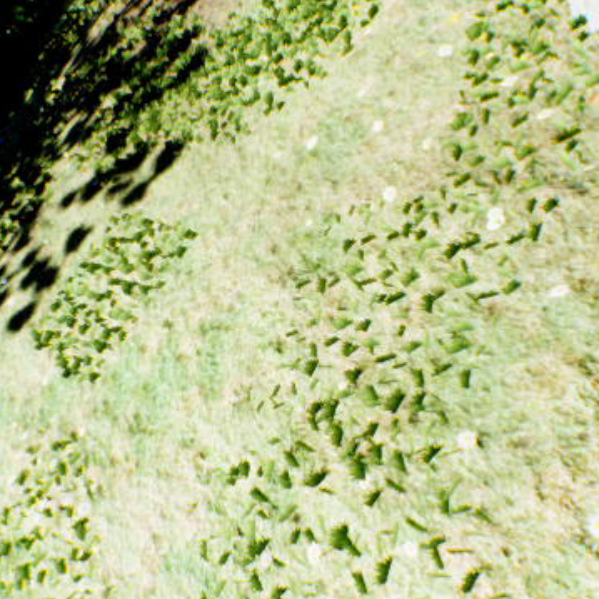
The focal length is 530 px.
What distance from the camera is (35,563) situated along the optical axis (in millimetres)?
3328

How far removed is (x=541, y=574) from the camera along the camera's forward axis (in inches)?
73.4

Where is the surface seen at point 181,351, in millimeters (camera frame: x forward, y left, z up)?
(3552, 817, -351)

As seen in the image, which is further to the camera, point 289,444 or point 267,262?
point 267,262

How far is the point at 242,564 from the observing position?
8.46 ft

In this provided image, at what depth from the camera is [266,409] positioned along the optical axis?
116 inches

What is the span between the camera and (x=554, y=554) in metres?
1.87

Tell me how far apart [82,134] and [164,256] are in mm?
3379

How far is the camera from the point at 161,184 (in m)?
5.01

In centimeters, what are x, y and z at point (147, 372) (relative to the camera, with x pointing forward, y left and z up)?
(362, 107, -51)

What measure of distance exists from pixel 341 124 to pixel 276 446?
227 cm

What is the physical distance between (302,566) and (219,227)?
2520 mm

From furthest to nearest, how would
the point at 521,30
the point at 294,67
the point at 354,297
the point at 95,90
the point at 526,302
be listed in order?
the point at 95,90 > the point at 294,67 > the point at 521,30 > the point at 354,297 > the point at 526,302

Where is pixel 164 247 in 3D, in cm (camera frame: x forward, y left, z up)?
(441, 115, 44)

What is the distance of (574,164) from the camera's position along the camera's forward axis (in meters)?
2.61

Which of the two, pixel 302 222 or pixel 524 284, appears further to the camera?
pixel 302 222

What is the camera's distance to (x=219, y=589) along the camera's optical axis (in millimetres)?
2594

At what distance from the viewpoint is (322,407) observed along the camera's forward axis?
8.36ft

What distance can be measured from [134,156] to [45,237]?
1463 millimetres

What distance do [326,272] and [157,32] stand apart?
5.29 meters

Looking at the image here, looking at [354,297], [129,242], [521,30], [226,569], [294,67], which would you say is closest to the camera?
[226,569]

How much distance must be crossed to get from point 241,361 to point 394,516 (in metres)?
1.34

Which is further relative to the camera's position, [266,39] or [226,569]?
[266,39]
